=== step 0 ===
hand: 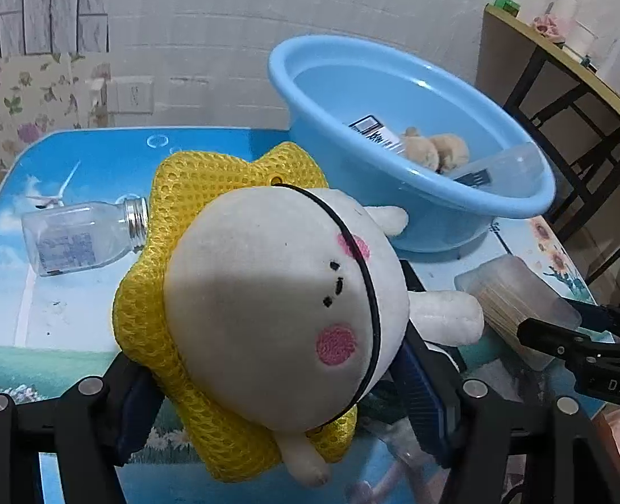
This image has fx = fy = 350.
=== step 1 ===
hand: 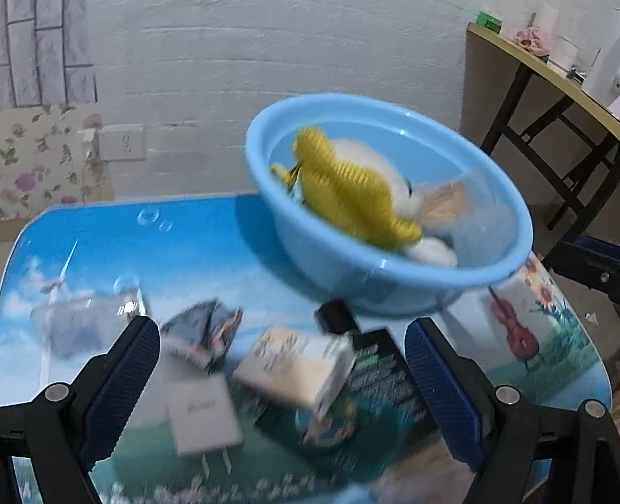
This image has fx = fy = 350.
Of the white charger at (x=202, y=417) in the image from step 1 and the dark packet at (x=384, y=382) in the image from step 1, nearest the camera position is the white charger.
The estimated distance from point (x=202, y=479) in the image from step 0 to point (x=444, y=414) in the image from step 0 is 12.7 cm.
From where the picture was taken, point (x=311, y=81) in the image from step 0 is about 29.1 cm away.
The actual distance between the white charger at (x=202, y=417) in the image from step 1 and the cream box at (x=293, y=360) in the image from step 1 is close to 6.3 cm.
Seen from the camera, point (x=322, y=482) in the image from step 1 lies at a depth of 18.3 cm.
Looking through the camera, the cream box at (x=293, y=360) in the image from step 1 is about 19.9 cm away.
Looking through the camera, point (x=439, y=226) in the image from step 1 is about 24.1 cm away.
